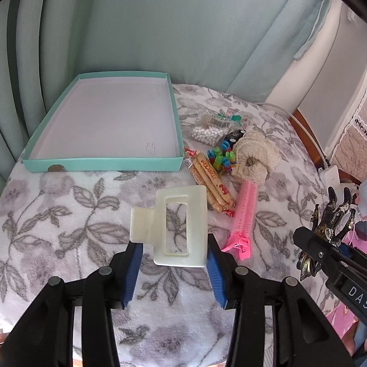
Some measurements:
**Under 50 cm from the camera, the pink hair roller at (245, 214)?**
Yes.

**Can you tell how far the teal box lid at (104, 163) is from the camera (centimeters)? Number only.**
20.0

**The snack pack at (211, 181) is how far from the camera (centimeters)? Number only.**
20.4

